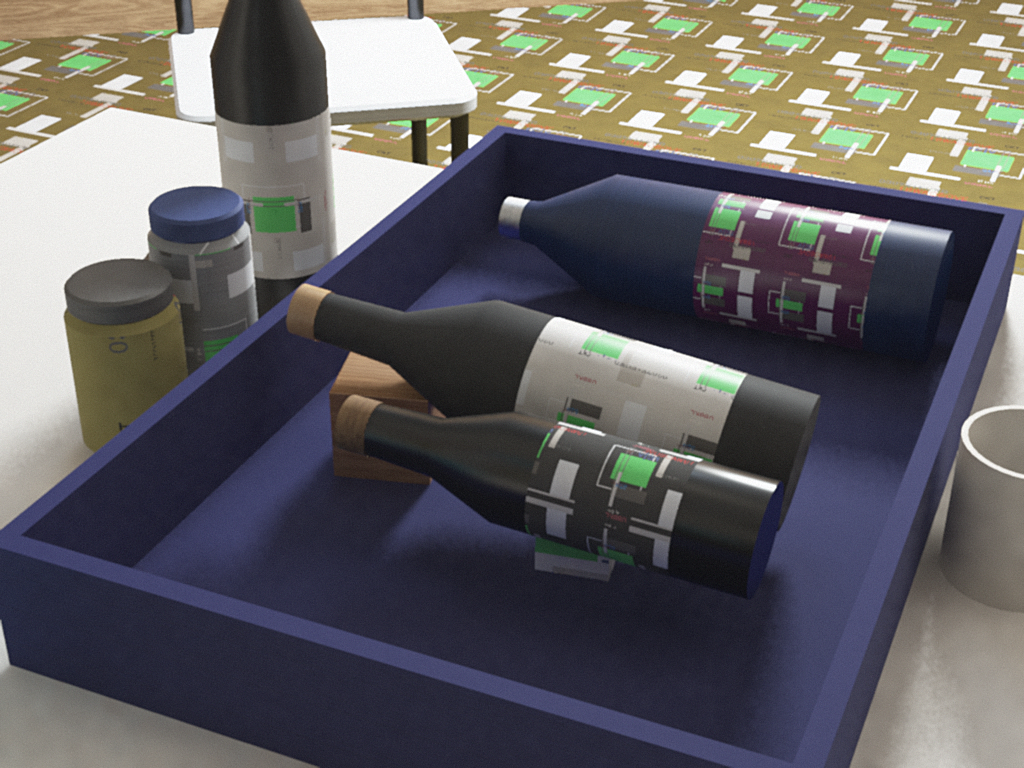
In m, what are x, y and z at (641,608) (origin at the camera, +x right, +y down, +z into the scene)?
(0.068, 0.117, 0.806)

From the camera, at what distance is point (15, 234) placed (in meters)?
1.206

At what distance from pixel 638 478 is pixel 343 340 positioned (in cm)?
21.8

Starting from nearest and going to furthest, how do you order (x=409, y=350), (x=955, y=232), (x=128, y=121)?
1. (x=409, y=350)
2. (x=955, y=232)
3. (x=128, y=121)

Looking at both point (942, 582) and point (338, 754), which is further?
point (942, 582)

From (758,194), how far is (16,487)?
1.838 feet

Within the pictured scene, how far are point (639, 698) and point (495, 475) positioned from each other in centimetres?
12.9

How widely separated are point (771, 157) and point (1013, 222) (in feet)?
7.451

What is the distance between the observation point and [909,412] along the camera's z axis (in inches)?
38.46

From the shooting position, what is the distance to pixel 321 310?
2.900ft

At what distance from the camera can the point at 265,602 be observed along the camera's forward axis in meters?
0.809

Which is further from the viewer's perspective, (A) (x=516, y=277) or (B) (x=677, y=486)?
(A) (x=516, y=277)

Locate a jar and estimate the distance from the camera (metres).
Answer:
[121,343], 0.882 metres

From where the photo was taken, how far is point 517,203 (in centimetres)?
111.1

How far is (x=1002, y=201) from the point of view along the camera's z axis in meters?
3.090

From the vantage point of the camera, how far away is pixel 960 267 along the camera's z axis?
1.097 m

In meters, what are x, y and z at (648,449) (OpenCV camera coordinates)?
(0.068, 0.032, 0.765)

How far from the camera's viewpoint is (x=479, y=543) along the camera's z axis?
0.855 meters
